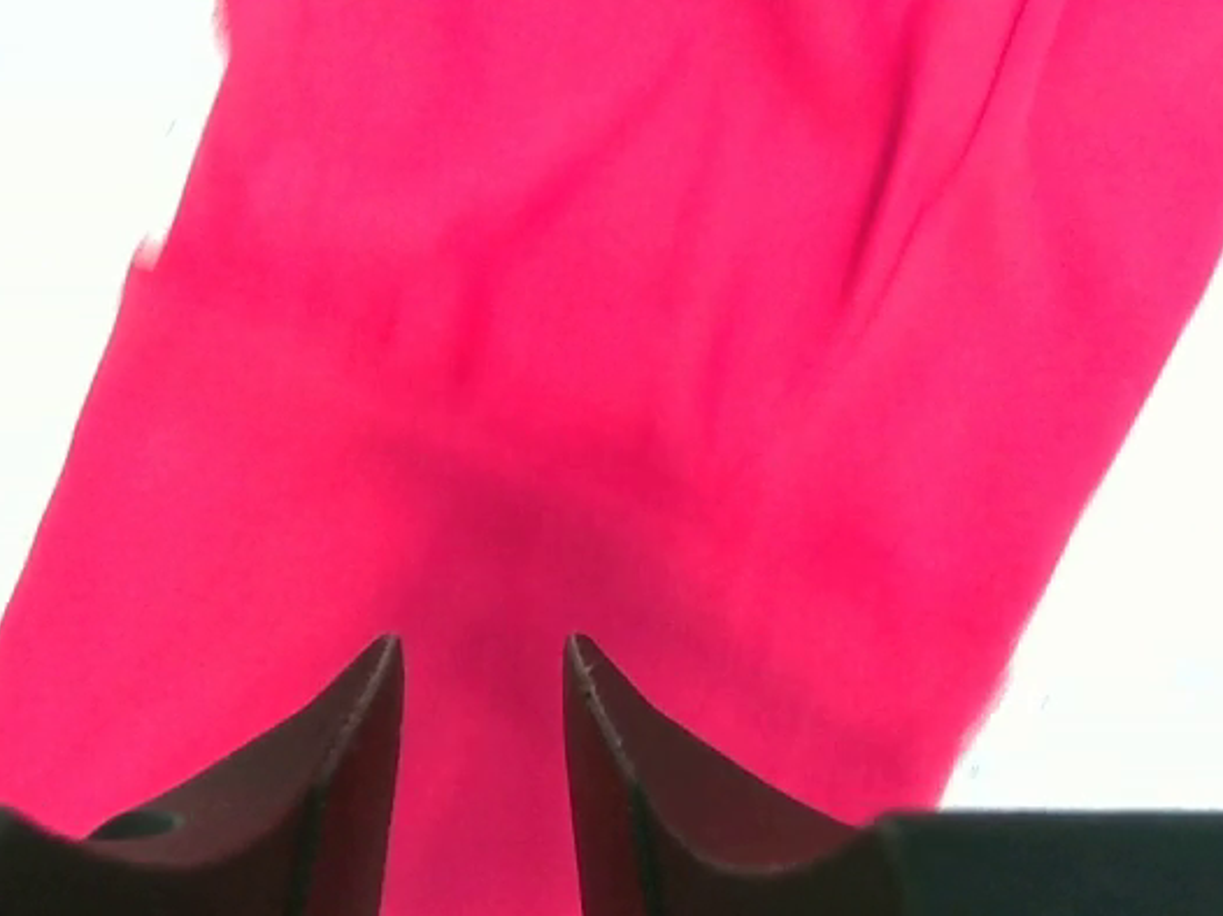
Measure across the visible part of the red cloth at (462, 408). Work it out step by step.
Real span ≈ 23.3 cm
Opposite edges: (129, 290), (1029, 609)
Span in pixels = √((1029 - 129)² + (609 - 290)²) = 955 px
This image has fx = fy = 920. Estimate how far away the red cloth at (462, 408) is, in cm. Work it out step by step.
Depth = focal length × real span / span in pixels = 920 × 23.3 / 955 = 22.4 cm
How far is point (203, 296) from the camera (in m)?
0.23
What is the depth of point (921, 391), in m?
0.21
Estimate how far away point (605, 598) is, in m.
0.22
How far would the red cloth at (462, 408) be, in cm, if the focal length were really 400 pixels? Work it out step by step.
Depth = focal length × real span / span in pixels = 400 × 23.3 / 955 = 9.8 cm
